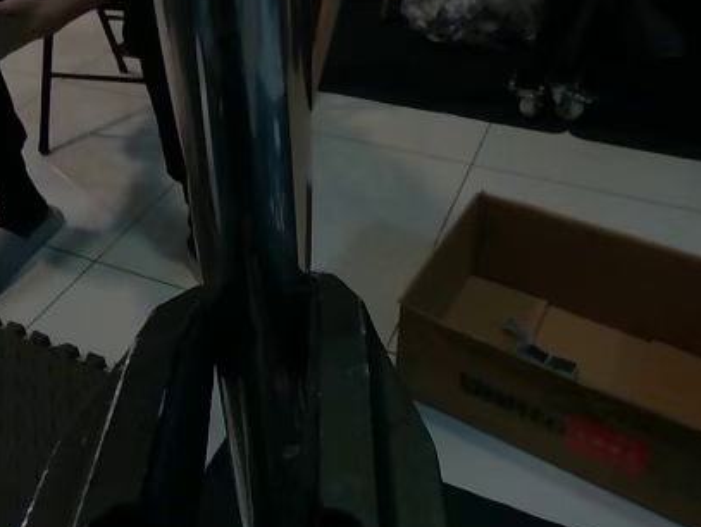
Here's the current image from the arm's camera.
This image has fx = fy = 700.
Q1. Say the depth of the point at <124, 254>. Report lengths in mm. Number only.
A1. 1153

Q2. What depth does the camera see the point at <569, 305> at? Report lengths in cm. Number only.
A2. 103.9

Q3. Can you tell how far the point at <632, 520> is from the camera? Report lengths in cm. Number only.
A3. 81.4

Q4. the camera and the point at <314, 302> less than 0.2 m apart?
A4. yes

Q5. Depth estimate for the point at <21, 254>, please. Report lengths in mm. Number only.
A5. 1119

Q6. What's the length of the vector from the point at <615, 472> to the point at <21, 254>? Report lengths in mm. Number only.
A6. 931

